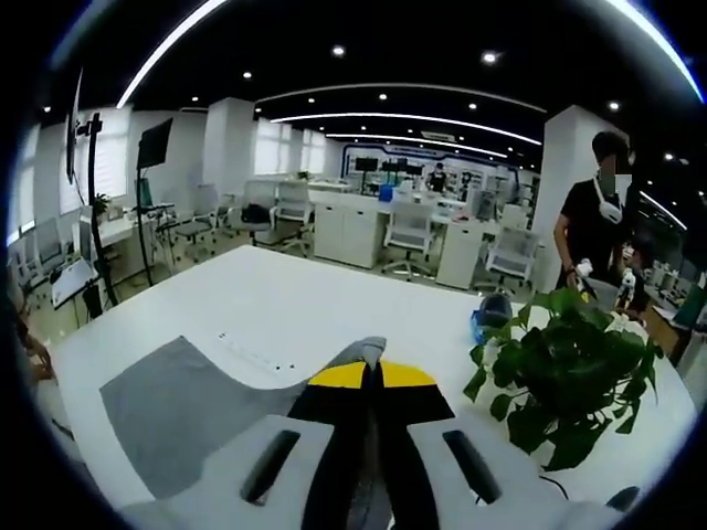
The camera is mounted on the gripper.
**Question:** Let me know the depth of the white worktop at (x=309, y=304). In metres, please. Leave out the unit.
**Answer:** 0.73

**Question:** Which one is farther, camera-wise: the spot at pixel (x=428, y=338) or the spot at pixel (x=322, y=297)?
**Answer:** spot at pixel (x=322, y=297)

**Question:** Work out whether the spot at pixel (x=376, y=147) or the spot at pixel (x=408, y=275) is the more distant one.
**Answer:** spot at pixel (x=376, y=147)

